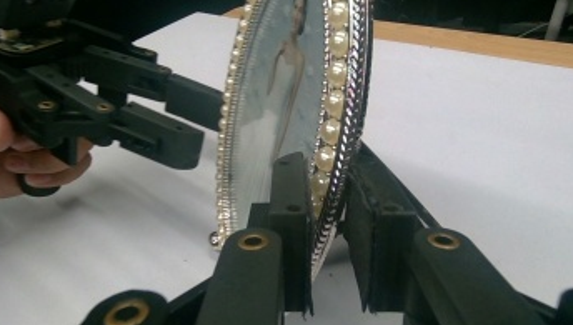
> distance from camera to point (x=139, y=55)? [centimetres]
22.9 centimeters
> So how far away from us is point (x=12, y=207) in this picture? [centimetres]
28.5 centimeters
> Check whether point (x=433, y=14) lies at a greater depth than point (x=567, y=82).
yes
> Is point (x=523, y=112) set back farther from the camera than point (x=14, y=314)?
yes
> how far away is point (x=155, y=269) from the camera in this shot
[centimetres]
22.1 centimeters
